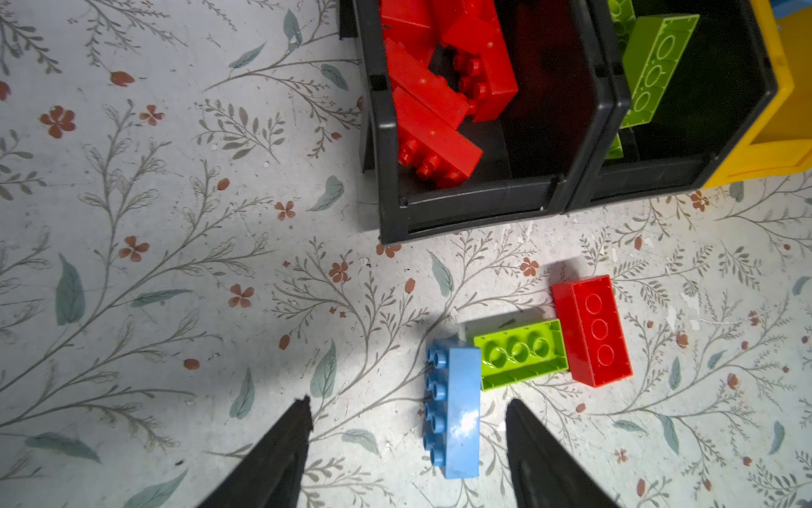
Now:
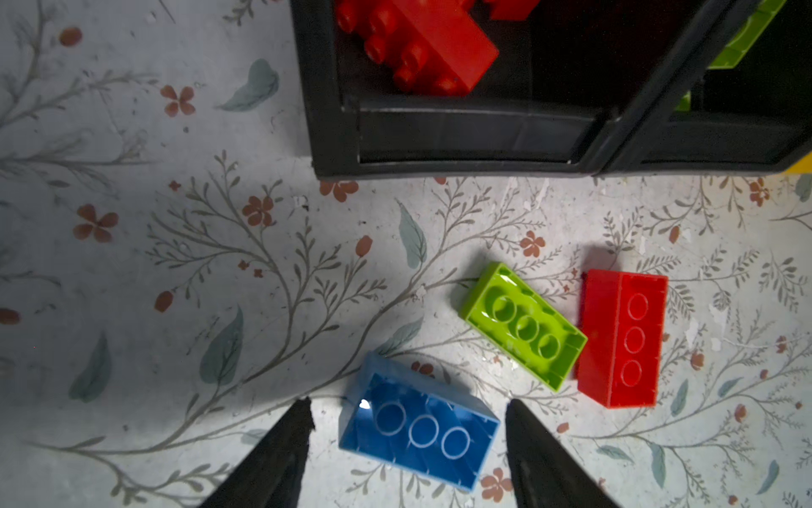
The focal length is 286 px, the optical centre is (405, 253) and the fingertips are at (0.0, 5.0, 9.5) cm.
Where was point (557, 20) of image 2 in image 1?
[517, 118]
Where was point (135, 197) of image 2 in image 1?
[263, 274]
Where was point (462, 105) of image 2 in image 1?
[466, 190]
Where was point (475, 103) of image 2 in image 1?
[473, 187]
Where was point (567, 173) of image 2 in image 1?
[541, 216]
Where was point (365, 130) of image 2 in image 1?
[411, 214]
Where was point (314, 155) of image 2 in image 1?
[381, 233]
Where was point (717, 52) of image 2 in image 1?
[616, 128]
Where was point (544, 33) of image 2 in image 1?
[510, 123]
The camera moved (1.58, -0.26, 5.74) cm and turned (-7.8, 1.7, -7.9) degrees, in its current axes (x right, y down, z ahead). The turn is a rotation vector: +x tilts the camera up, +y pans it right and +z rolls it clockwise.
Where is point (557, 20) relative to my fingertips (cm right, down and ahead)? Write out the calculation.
Same point in image 1: (517, 118)
Lens distortion: small
Without the rotation = (517, 118) rotated by (7.8, -1.7, 7.9) degrees = (536, 87)
Parallax in y = 87 − 20 = 67 px
Pixels from centre = 87 − 253 = -166 px
Depth = (focal length × move down − pixels from centre × move ahead) ÷ parallax = (286 × (-0.26) − (-166) × 5.74) ÷ 67 = (-74.36 − (-952.84)) ÷ 67 = 878.48 ÷ 67 = 13.1 cm
Right of the camera ≈ 7.0 cm
Down from the camera ≈ -10.0 cm
From the fingertips = (right, down, depth) − fingertips = (7.0, -10.0, 13.1) − (0.0, 5.0, 9.5) = (7.0, -15.0, 3.6) cm
If I closed now, would that point be between the fingertips? no
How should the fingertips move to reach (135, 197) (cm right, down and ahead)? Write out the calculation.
Same point in image 1: (263, 274)
Lens distortion: small
Without the rotation = (263, 274) rotated by (7.8, -1.7, 7.9) degrees = (253, 214)
Parallax in x = 253 − 135 = 118 px
Pixels from centre = 253 − 405 = -152 px
Depth = (focal length × move right − pixels from centre × move ahead) ÷ parallax = (286 × 1.58 − (-152) × 5.74) ÷ 118 = (451.88 − (-872.48)) ÷ 118 = 1324.36 ÷ 118 = 11.2 cm
Right of the camera = (x − centre x) × depth ÷ focal length = (135 − 405) × 11.2 ÷ 286 = -10.6 cm
Down from the camera = (y − centre y) × depth ÷ focal length = (197 − 253) × 11.2 ÷ 286 = -2.2 cm
From the fingertips = (right, down, depth) − fingertips = (-10.6, -2.2, 11.2) − (0.0, 5.0, 9.5) = (-10.6, -7.2, 1.7) cm
If I closed now, would that point be between the fingertips? no
